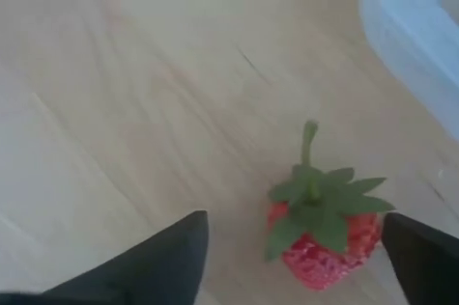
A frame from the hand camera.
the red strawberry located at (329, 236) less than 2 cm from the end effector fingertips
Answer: yes
